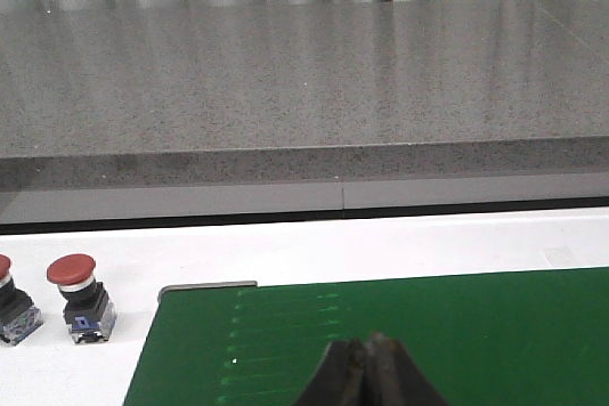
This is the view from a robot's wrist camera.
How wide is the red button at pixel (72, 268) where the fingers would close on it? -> 0.036 meters
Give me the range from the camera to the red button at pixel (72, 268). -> 0.474 meters
